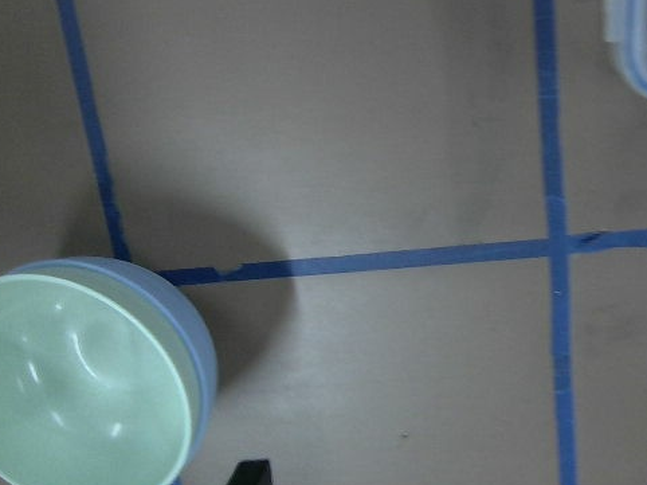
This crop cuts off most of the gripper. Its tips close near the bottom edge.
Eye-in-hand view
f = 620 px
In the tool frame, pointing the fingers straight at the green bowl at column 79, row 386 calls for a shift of 206 mm to the left and 46 mm down.
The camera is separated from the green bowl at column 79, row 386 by 363 mm.
